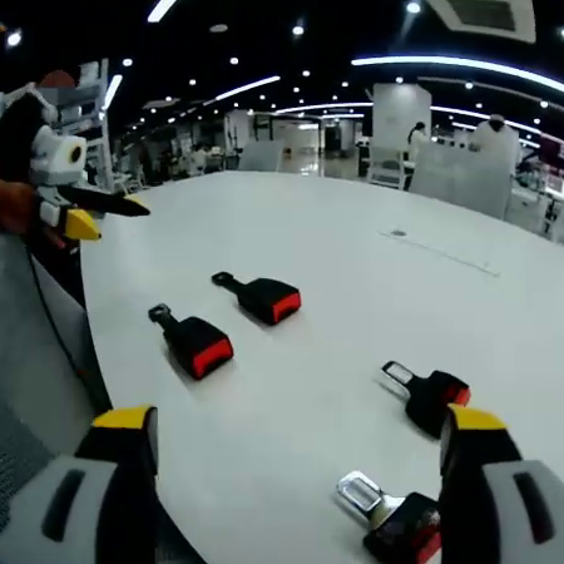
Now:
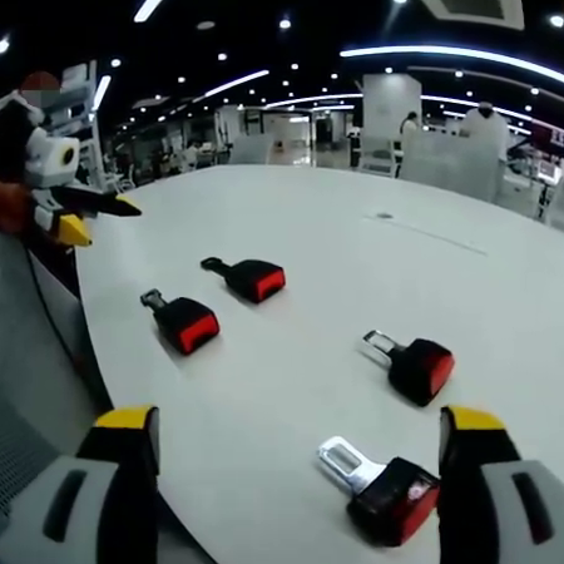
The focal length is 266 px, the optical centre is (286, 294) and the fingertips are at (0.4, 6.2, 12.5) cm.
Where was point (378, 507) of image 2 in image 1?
[395, 539]
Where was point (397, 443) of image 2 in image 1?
[414, 476]
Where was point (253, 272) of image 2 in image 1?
[268, 293]
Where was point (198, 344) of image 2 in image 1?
[211, 368]
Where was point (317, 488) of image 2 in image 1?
[335, 521]
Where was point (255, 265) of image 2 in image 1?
[269, 284]
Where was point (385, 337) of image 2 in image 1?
[403, 368]
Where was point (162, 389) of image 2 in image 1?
[172, 413]
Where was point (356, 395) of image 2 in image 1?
[373, 428]
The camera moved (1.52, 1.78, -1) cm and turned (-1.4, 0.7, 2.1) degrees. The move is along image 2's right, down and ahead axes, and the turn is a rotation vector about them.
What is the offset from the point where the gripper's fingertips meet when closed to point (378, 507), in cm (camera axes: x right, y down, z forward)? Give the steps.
In image 1: (395, 539)
Lens distortion: too large to triangulate
Depth ≈ 10.4 cm
Right of the camera ≈ 5.0 cm
Down from the camera ≈ 11.7 cm
Offset = (right, down, depth) − fingertips = (5.0, 11.7, 10.4) − (0.4, 6.2, 12.5) = (4.6, 5.5, -2.1) cm
If I closed now, would that point be between the fingertips? no
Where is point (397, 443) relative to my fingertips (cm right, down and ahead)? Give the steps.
In image 1: (414, 476)
Lens distortion: too large to triangulate
Depth ≈ 16.0 cm
Right of the camera ≈ 8.1 cm
Down from the camera ≈ 10.9 cm
Offset = (right, down, depth) − fingertips = (8.1, 10.9, 16.0) − (0.4, 6.2, 12.5) = (7.7, 4.7, 3.5) cm
If I closed now, would that point be between the fingertips? no
